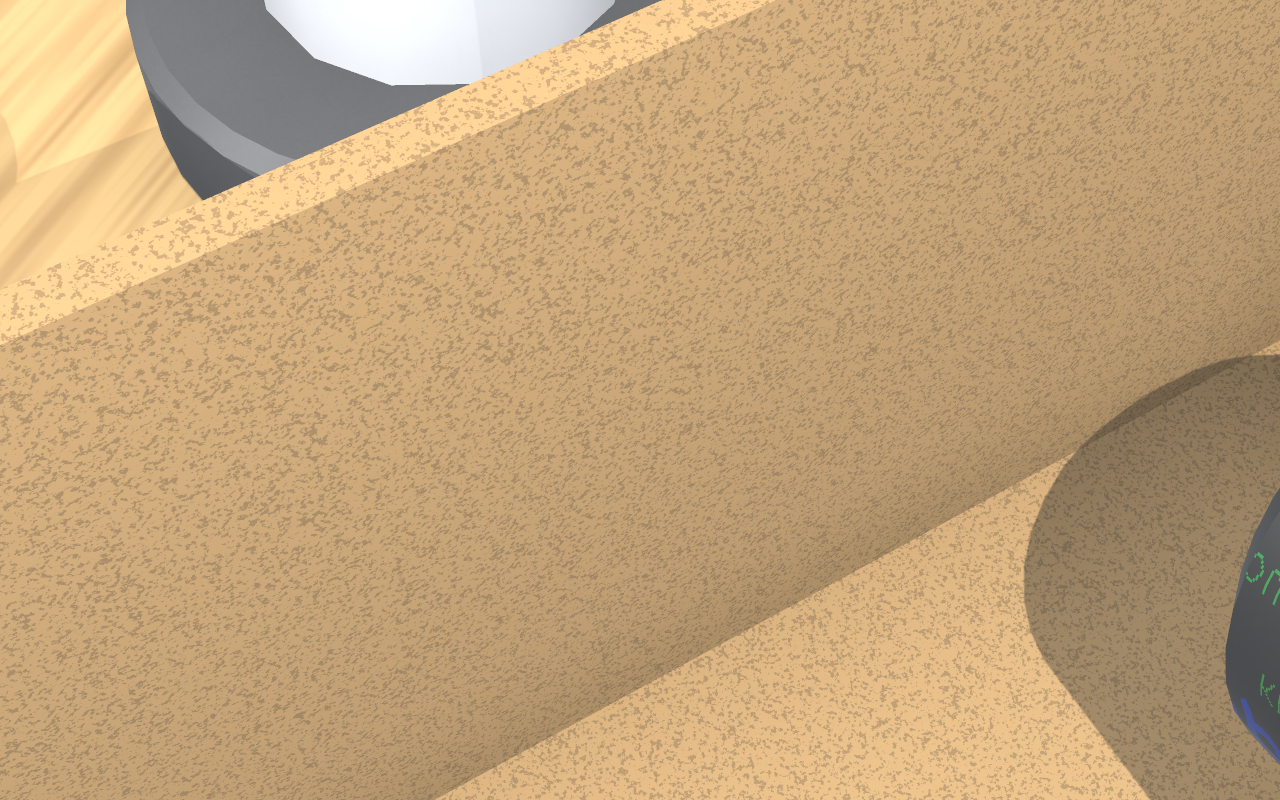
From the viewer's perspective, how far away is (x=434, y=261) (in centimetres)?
24.0

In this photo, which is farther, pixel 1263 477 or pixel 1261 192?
pixel 1263 477

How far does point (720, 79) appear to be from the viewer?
243 mm

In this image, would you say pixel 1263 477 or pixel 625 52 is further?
pixel 1263 477

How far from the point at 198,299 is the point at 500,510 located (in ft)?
0.268

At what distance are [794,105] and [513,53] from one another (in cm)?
16.4

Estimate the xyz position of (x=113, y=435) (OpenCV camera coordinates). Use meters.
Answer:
(-0.061, 0.004, 0.232)

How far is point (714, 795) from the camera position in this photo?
14.12 inches

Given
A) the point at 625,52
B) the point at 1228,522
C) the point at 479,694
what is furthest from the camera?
the point at 1228,522

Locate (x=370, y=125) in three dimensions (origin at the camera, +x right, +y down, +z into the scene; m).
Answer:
(-0.055, -0.056, 0.406)

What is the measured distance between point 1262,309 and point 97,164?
0.253m

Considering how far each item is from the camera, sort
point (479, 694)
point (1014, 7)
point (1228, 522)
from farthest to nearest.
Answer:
point (1228, 522) → point (479, 694) → point (1014, 7)

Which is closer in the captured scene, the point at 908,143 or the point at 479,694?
the point at 908,143

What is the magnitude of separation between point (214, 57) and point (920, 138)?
192 mm

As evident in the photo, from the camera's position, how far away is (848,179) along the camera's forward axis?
0.905ft

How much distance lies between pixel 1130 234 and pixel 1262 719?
0.348ft

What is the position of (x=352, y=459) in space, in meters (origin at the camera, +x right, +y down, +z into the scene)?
(-0.038, 0.008, 0.263)

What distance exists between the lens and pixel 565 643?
0.339 m

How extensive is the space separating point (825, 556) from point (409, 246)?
156mm

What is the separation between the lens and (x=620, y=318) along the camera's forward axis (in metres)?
0.272

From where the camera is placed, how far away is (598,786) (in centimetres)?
36.0

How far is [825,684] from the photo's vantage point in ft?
1.216

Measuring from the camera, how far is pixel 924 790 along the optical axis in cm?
35.9
